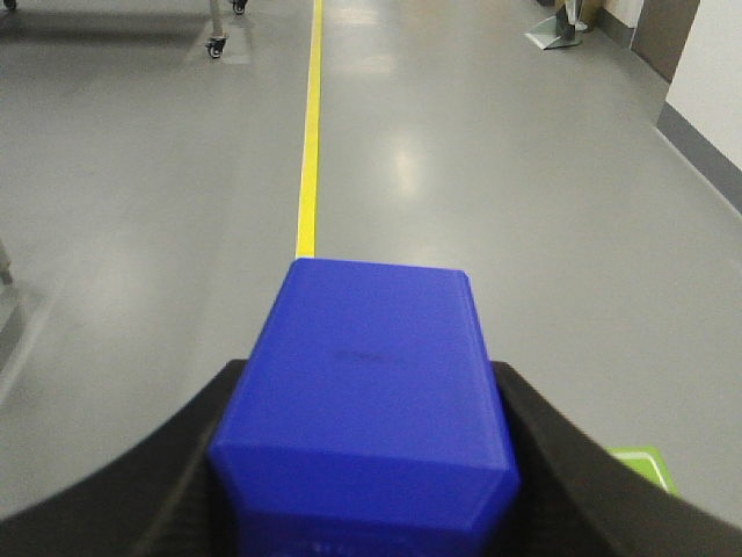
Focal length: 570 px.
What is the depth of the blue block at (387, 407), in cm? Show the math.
Physical size ≈ 4.4 cm
Edges: (227, 407), (501, 407)
Apparent size = 501 − 227 = 274 px
Distance from the camera = focal length × physical size / apparent size = 570 × 4.4 / 274 = 9.2 cm
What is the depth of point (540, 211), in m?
1.965
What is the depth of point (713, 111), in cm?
211.6
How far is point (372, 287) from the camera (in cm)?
13.8
